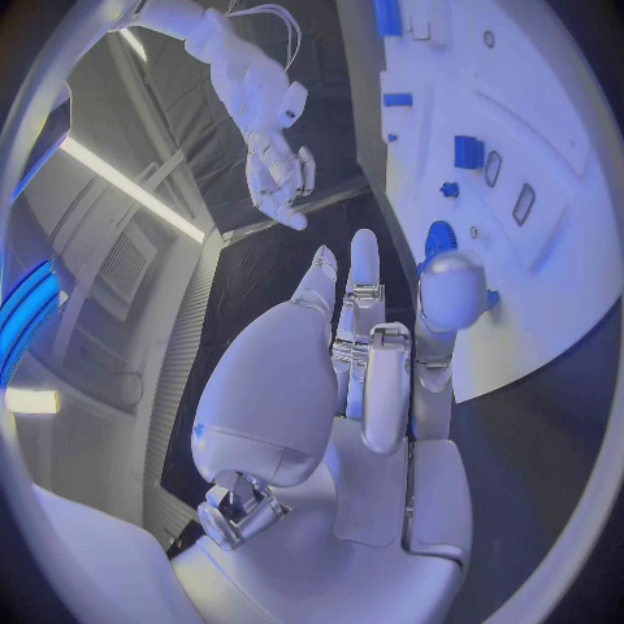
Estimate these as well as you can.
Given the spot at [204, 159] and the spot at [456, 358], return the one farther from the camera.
spot at [204, 159]

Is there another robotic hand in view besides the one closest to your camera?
Yes, a second robotic hand is visible near the top of the view.

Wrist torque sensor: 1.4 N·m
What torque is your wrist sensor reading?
1.4 N·m

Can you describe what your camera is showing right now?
A fisheye view shows a pale robotic hand up close, a second robotic hand and arm beyond it, a white panel with blue parts on the right, and a ceiling with strip lights on the left.

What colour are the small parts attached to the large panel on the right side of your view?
Mostly blue.

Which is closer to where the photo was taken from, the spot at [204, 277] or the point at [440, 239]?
point at [440, 239]

